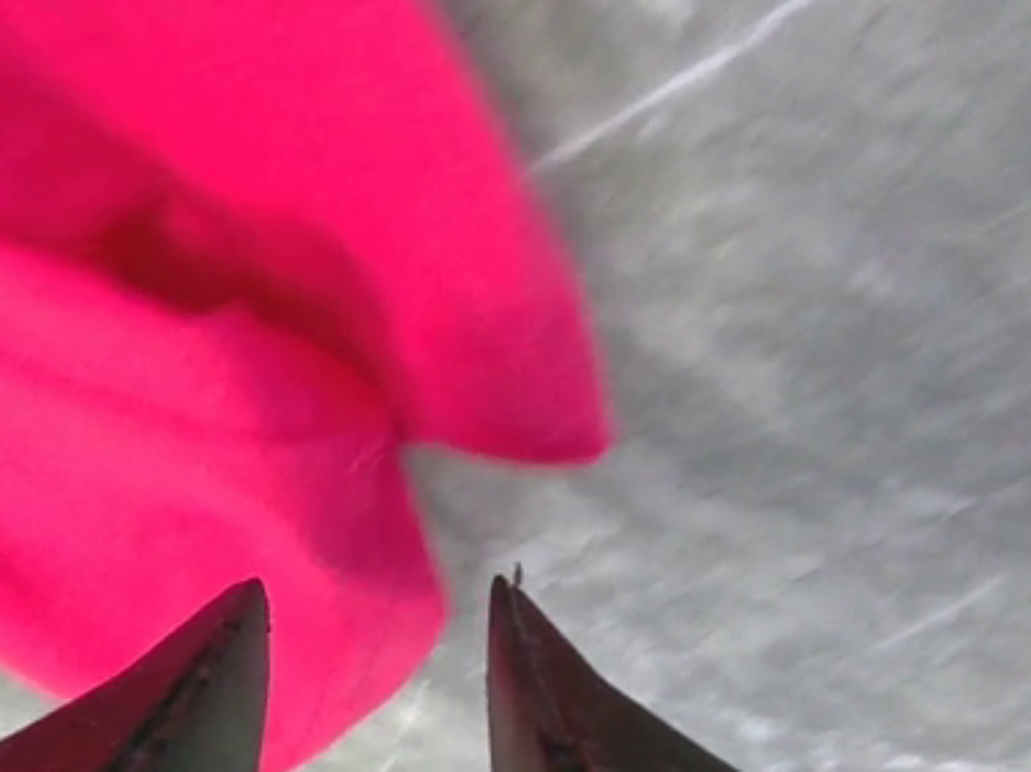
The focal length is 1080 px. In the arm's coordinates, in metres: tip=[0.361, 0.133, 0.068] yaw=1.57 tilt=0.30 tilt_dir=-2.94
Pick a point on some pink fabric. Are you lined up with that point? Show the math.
Pink fabric: at (36, 192)
Going straight down, the gripper lands at: (396, 457)
Gap right in the image ≈ -0.054 m
Gap up in the image ≈ 0.045 m
Image right, in the arm's axes = (cos(yaw), sin(yaw)) = (cos(1.57), sin(1.57)) = (0.001, 1.000)
Image up, in the arm's axes = (-sin(yaw), cos(yaw)) = (-1.000, 0.001)
Move = gap right × image right + gap up × image up = -0.054 × (0.001, 1.000) + 0.045 × (-1.000, 0.001) = (-0.045, -0.054) m
Goal = tip + move = (0.361, 0.133) + (-0.045, -0.054) = (0.316, 0.079) m
Distance to move = √((-0.045)² + (-0.054)²) = 0.070 m
Lined up (within 0.02 m)? 0.070 ≥ 0.02, so no
